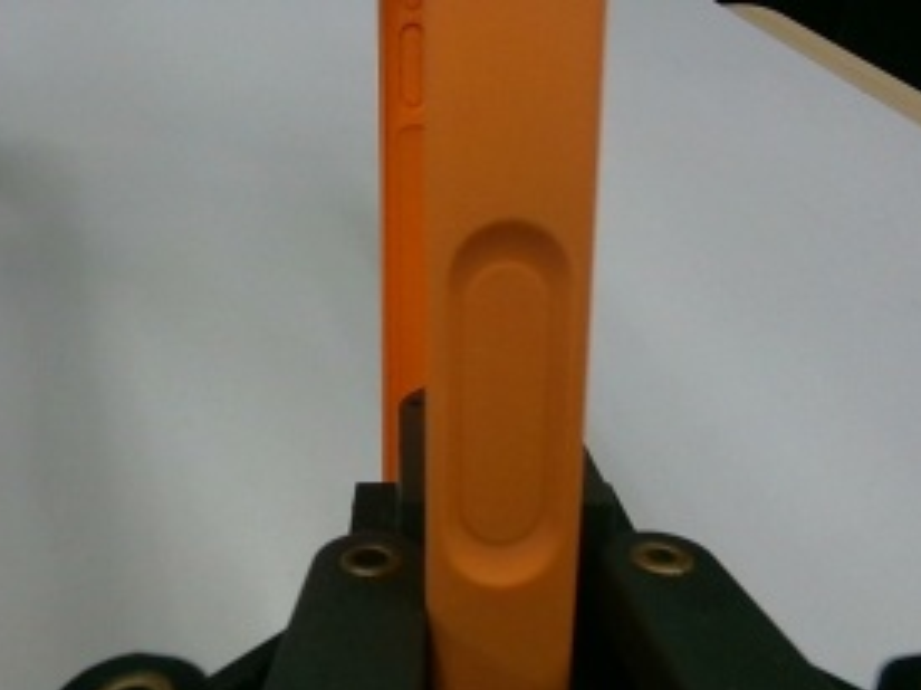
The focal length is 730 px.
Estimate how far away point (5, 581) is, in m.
0.182
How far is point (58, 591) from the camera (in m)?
0.182
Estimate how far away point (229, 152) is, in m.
0.331
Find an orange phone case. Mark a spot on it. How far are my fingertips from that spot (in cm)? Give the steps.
Where the fingertips would meet: at (471, 443), depth ≈ 11.2 cm
Orange phone case: at (510, 51), depth ≈ 5.0 cm
Ahead = object depth - fingertip depth = 5.0 - 11.2 = -6.2 cm
Right of the fingertips ≈ -0.2 cm
Down from the fingertips ≈ -3.1 cm
Distance = √(ahead² + right² + down²) = √((-6.2)² + (-0.2)² + (-3.1)²) = 6.9 cm
